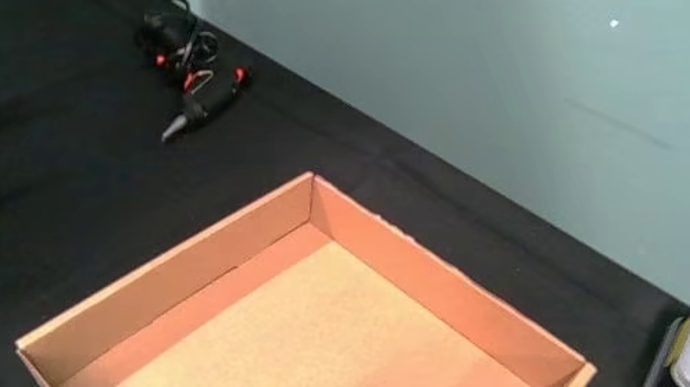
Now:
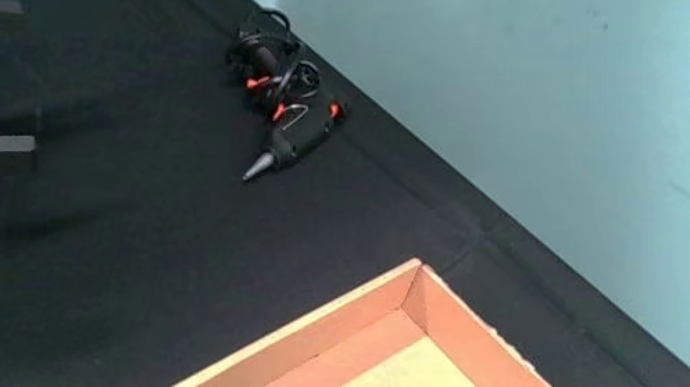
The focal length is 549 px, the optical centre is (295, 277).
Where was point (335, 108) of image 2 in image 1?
[240, 72]
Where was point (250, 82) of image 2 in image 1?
[159, 59]
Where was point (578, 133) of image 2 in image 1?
[481, 71]
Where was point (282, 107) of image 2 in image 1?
[191, 76]
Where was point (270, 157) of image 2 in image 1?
[183, 118]
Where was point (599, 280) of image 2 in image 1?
[528, 204]
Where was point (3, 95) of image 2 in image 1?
out of view
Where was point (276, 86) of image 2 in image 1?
[182, 58]
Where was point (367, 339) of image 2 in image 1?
[280, 249]
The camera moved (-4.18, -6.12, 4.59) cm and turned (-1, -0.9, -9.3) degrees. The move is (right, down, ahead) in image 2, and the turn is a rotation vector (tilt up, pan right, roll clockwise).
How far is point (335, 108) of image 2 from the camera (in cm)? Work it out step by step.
Same point in image 1: (240, 72)
Lens distortion: small
With the camera's turn undone = (240, 72) rotated by (1, 0.9, 9.3) degrees = (283, 56)
Shift in x = 283 - 335 = -52 px
Pixels from centre = 283 - 295 = -12 px
Depth = (focal length × move right - pixels from centre × move ahead) / shift = (549 × (-4.18) - (-12) × 4.59) / (-52) = (-2294.82 - (-55.08)) / (-52) = -2239.74 / (-52) = 43.1 cm
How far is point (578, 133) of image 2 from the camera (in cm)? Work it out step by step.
Same point in image 1: (481, 71)
Lens distortion: small
With the camera's turn undone = (481, 71) rotated by (1, 0.9, 9.3) degrees = (524, 93)
Shift in x = 524 - 578 = -54 px
Pixels from centre = 524 - 295 = 229 px
Depth = (focal length × move right - pixels from centre × move ahead) / shift = (549 × (-4.18) - 229 × 4.59) / (-54) = (-2294.82 - 1051.11) / (-54) = -3345.93 / (-54) = 62.0 cm
